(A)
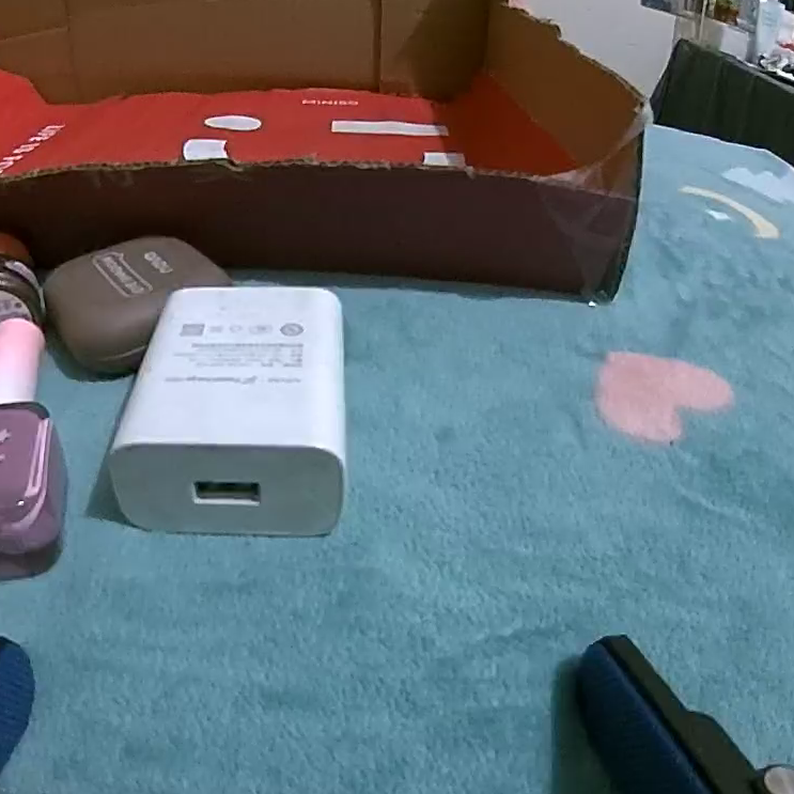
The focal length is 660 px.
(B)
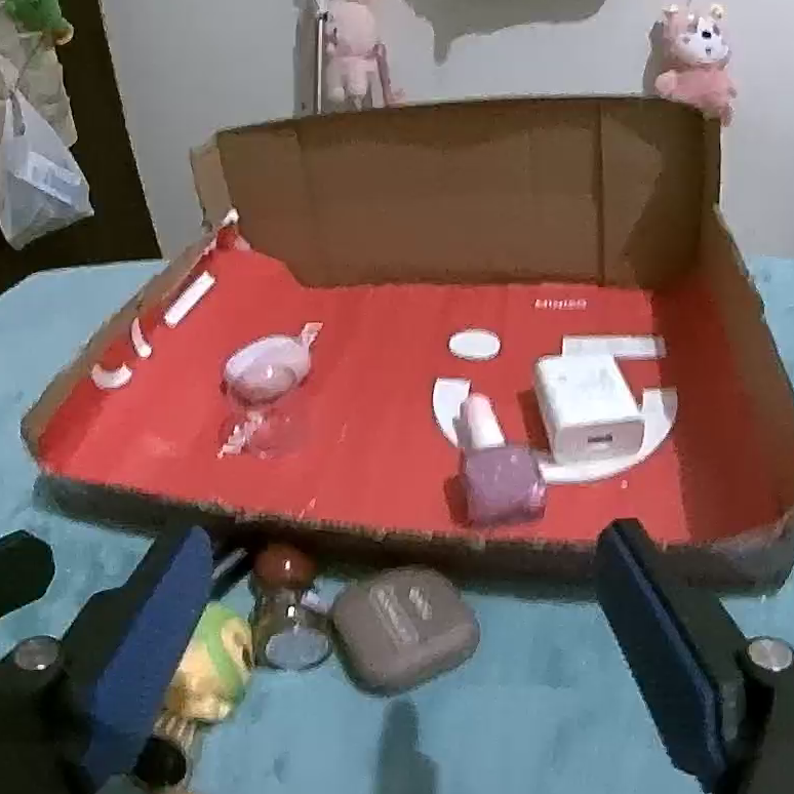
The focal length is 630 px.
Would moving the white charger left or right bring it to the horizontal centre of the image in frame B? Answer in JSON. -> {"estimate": "left"}
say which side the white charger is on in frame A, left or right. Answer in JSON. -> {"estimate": "left"}
